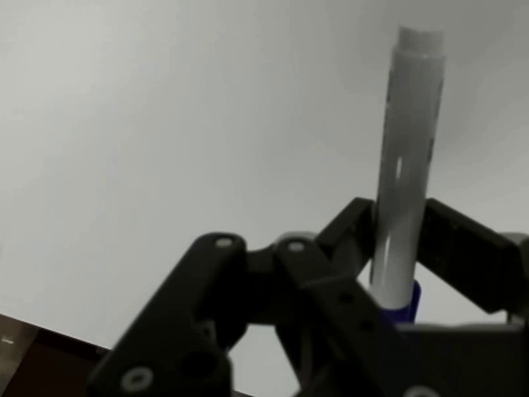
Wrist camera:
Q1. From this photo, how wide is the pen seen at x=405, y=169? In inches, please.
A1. Approximately 0.6 inches.

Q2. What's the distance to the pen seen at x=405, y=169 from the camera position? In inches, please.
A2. Close to 5.8 inches.

